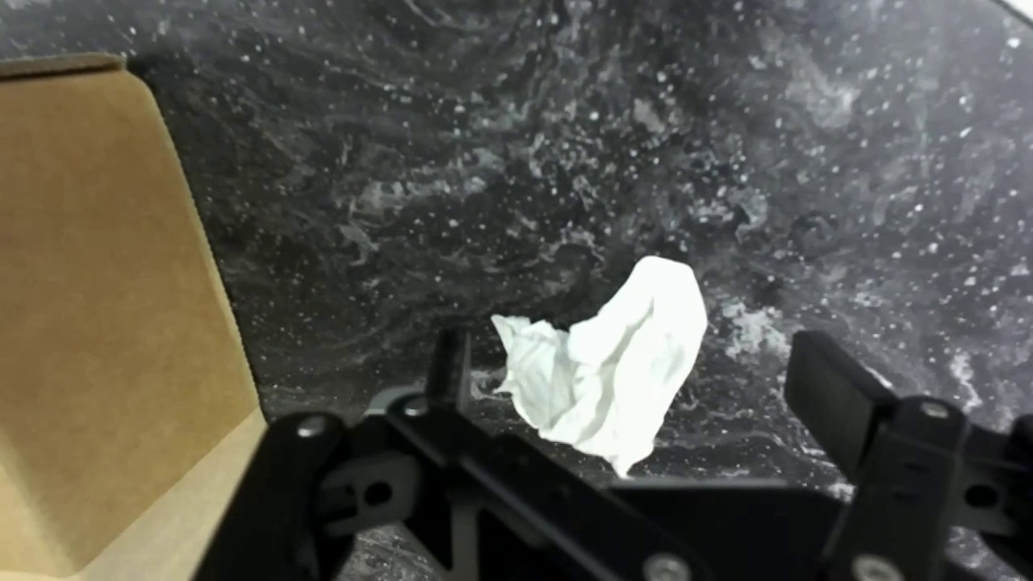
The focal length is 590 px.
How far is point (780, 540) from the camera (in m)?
0.08
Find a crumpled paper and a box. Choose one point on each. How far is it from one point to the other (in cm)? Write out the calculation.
Crumpled paper: pixel (609, 364), depth ≈ 15.7 cm
Box: pixel (106, 266), depth ≈ 16.2 cm
Difference across the image ≈ 14.0 cm
Depth difference = 16.2 - 15.7 = 0.5 cm
Straight-line distance = √(difference across the image² + depth difference²) = √(14.0² + 0.5²) = 14.0 cm
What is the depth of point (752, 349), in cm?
18.4
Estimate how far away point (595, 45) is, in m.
0.16
